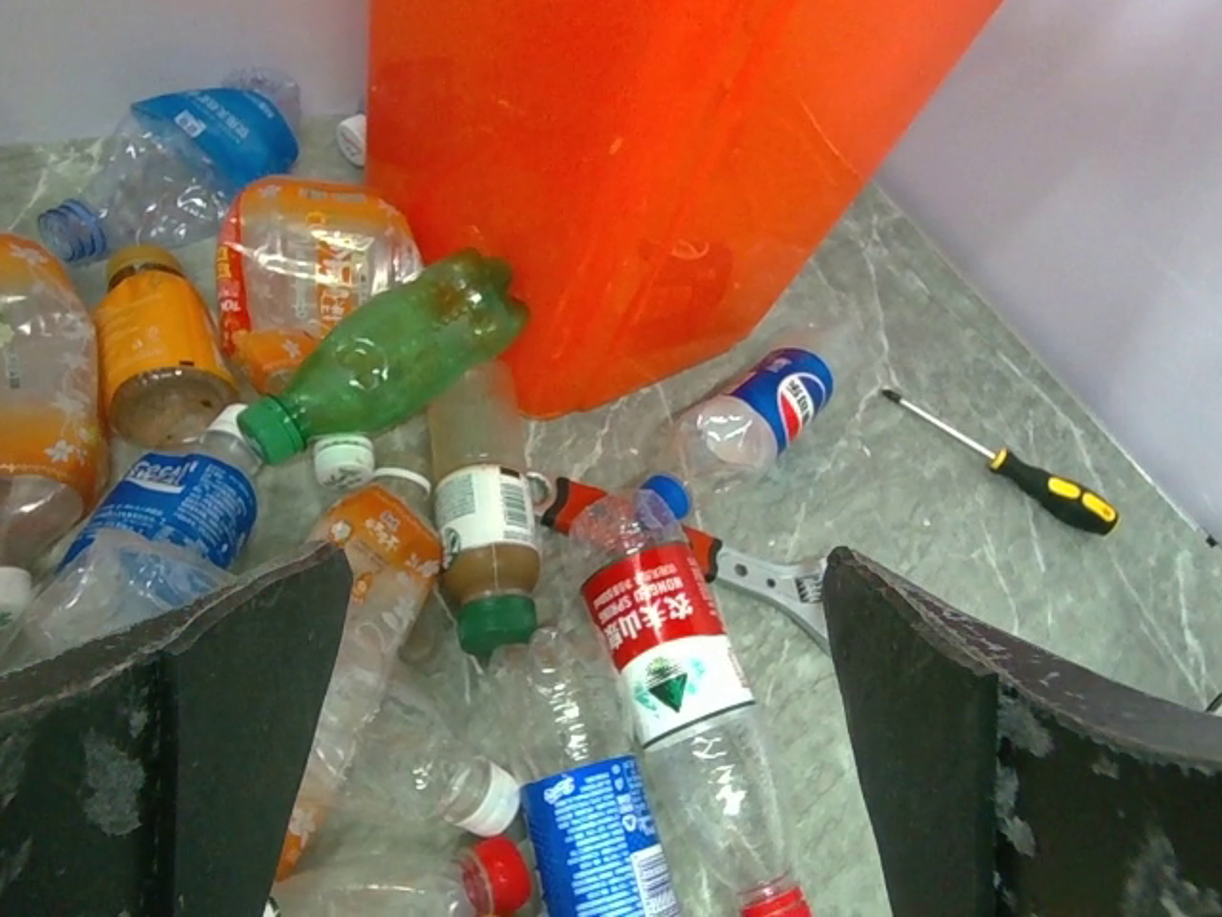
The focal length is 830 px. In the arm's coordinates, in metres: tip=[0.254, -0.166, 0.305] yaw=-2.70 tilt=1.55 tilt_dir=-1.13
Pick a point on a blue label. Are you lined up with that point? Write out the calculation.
Blue label: pixel (592, 831)
Where the gripper would land if lowered straight down: (400, 875)
Error right in the image ≈ 0.074 m
Error up in the image ≈ 0.014 m
Image right, in the arm's axes = (cos(yaw), sin(yaw)) = (cos(-2.70), sin(-2.70)) = (-0.904, -0.427)
Image up, in the arm's axes = (-sin(yaw), cos(yaw)) = (0.427, -0.904)
Move = error right * image right + error up * image up = 0.074 * (-0.904, -0.427) + 0.014 * (0.427, -0.904) = (-0.061, -0.044) m
New position = tip + move = (0.254, -0.166) + (-0.061, -0.044) = (0.193, -0.210) m
Length of the move = sqrt((-0.061)^2 + (-0.044)^2) = 0.075 m
Lined up (within 0.02 m)? 0.075 >= 0.02, so no
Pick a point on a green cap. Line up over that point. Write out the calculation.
Green cap: pixel (497, 619)
Where the gripper would land if lowered straight down: (400, 875)
Error right in the image ≈ 0.024 m
Error up in the image ≈ 0.110 m
Image right, in the arm's axes = (cos(yaw), sin(yaw)) = (cos(-2.70), sin(-2.70)) = (-0.904, -0.427)
Image up, in the arm's axes = (-sin(yaw), cos(yaw)) = (0.427, -0.904)
Move = error right * image right + error up * image up = 0.024 * (-0.904, -0.427) + 0.110 * (0.427, -0.904) = (0.025, -0.110) m
New position = tip + move = (0.254, -0.166) + (0.025, -0.110) = (0.279, -0.276) m
Length of the move = sqrt(0.025^2 + (-0.110)^2) = 0.113 m
Lined up before the move (within 0.02 m)? 0.113 >= 0.02, so no
